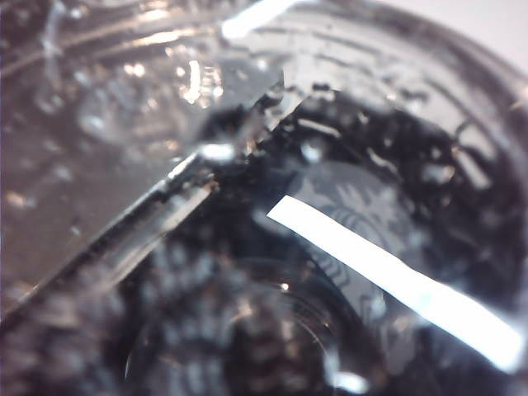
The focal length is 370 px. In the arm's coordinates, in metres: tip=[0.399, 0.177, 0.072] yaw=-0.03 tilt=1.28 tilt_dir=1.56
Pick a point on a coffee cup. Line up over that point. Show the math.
Coffee cup: pixel (272, 206)
Spot straight below the gripper: (251, 389)
Error right in the picture ≈ 0.006 m
Error up in the picture ≈ 0.077 m
Picture right, in the arm's axes = (cos(yaw), sin(yaw)) = (cos(-0.03), sin(-0.03)) = (1.000, -0.030)
Picture up, in the arm's axes = (-sin(yaw), cos(yaw)) = (0.030, 1.000)
Move = error right · picture right + error up · picture up = 0.006 · (1.000, -0.030) + 0.077 · (0.030, 1.000) = (0.008, 0.077) m
Target = tip + move = (0.399, 0.177) + (0.008, 0.077) = (0.407, 0.254) m
Length of the move = √(0.008² + 0.077²) = 0.077 m
Lined up already (within 0.02 m)? 0.077 ≥ 0.02, so no
